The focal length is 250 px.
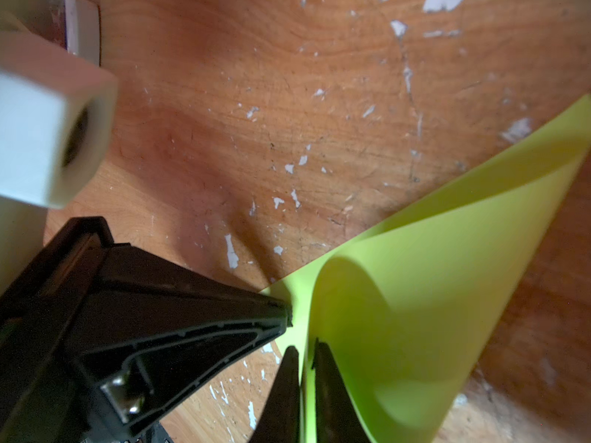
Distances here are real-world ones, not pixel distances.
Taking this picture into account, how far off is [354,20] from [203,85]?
9.0 centimetres

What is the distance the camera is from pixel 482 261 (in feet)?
0.245

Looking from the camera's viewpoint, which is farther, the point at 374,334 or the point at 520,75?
the point at 374,334

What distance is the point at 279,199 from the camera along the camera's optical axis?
12.2 cm

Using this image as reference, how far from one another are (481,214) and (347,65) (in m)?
0.067

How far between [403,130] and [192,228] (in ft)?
0.470

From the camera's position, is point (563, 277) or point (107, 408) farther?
point (107, 408)

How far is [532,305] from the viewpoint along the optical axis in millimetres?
72

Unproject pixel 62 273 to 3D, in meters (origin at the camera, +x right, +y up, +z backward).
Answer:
(-0.088, -0.018, -0.099)

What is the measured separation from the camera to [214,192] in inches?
5.96

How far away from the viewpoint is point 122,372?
0.092 meters

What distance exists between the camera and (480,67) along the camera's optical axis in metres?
0.068

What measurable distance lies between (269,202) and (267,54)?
62 millimetres

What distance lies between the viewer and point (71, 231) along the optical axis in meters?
0.117

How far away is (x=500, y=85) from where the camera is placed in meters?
0.067

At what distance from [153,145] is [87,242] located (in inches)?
3.48

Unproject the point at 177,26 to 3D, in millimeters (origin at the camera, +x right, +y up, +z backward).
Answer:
(-68, 104, -144)

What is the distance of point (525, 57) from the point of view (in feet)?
0.206

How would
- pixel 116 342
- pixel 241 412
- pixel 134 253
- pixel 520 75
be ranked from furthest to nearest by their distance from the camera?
pixel 241 412, pixel 134 253, pixel 116 342, pixel 520 75

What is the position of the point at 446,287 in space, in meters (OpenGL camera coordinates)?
(0.051, -0.021, -0.082)

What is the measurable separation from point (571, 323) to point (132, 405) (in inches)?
6.00

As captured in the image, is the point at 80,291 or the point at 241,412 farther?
the point at 241,412

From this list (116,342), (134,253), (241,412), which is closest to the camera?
(116,342)
